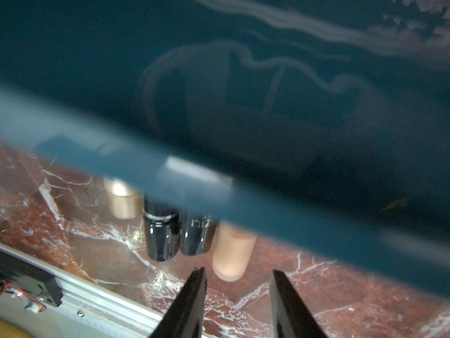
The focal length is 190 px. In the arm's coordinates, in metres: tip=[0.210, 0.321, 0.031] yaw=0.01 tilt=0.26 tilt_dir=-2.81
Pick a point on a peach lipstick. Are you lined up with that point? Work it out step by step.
Peach lipstick: pixel (233, 254)
Where the gripper would land: (241, 264)
Gap right in the picture: about -0.004 m
Gap up in the picture: about 0.006 m
Picture right, in the arm's axes = (cos(yaw), sin(yaw)) = (cos(0.01), sin(0.01)) = (1.000, 0.010)
Picture up, in the arm's axes = (-sin(yaw), cos(yaw)) = (-0.010, 1.000)
Move = gap right * picture right + gap up * picture up = -0.004 * (1.000, 0.010) + 0.006 * (-0.010, 1.000) = (-0.004, 0.006) m
Goal = tip + move = (0.210, 0.321) + (-0.004, 0.006) = (0.206, 0.327) m
Distance to move = sqrt((-0.004)^2 + 0.006^2) = 0.007 m
Lined up (within 0.02 m)? 0.007 < 0.02, so yes
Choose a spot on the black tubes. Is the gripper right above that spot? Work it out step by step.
Black tubes: pixel (177, 234)
Where the gripper would land: (241, 264)
Gap right in the picture: about -0.037 m
Gap up in the picture: about 0.009 m
Picture right, in the arm's axes = (cos(yaw), sin(yaw)) = (cos(0.01), sin(0.01)) = (1.000, 0.010)
Picture up, in the arm's axes = (-sin(yaw), cos(yaw)) = (-0.010, 1.000)
Move = gap right * picture right + gap up * picture up = -0.037 * (1.000, 0.010) + 0.009 * (-0.010, 1.000) = (-0.037, 0.009) m
Goal = tip + move = (0.210, 0.321) + (-0.037, 0.009) = (0.173, 0.330) m
Distance to move = sqrt((-0.037)^2 + 0.009^2) = 0.038 m
Lined up (within 0.02 m)? 0.038 >= 0.02, so no
